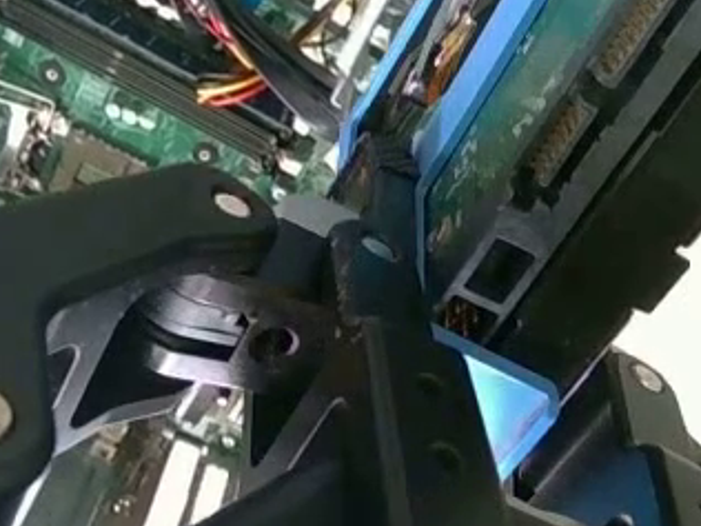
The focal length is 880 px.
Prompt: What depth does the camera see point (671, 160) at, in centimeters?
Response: Around 10.3 centimeters.

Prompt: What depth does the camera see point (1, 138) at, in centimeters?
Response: Around 41.4 centimeters.

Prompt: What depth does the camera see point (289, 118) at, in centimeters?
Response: Around 38.6 centimeters.

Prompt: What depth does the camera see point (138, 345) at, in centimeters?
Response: Around 10.5 centimeters.

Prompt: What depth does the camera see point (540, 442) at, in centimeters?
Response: Around 12.1 centimeters.

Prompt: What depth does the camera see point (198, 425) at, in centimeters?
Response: Around 50.2 centimeters.

